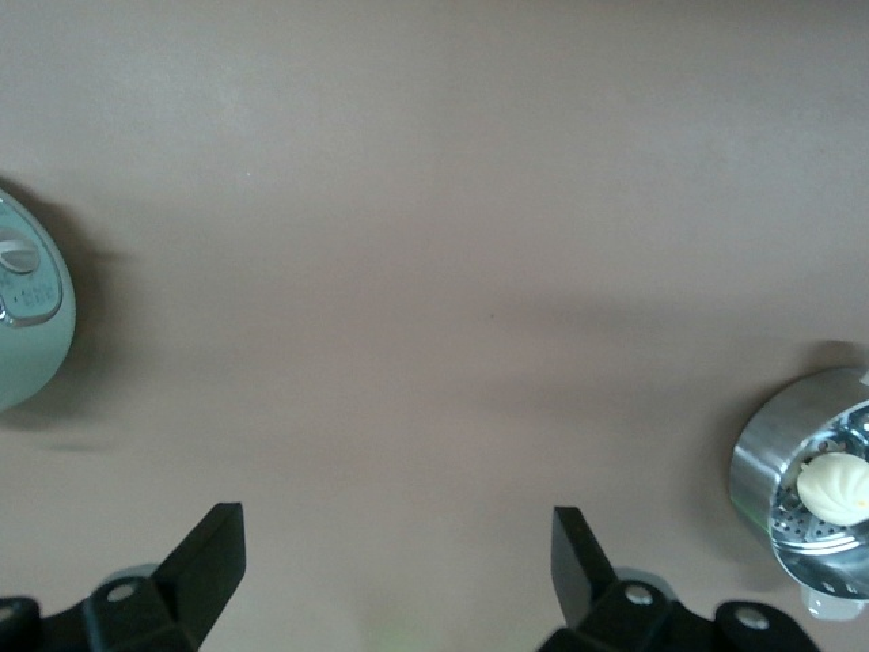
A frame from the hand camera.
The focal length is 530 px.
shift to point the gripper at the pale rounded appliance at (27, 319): Left by 0.336 metres, then up by 0.034 metres
